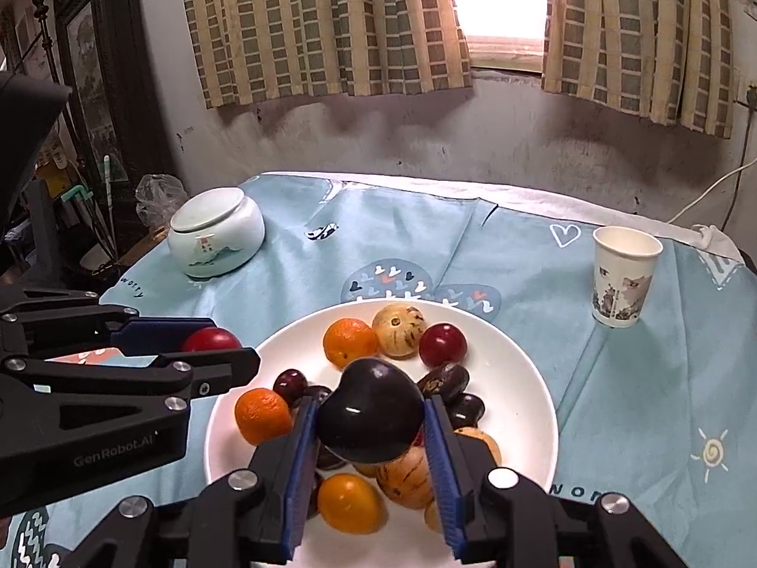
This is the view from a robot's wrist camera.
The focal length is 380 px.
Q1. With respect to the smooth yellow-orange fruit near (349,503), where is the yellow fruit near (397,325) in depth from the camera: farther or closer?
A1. Farther

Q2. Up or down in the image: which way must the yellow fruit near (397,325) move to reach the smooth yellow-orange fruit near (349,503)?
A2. Down

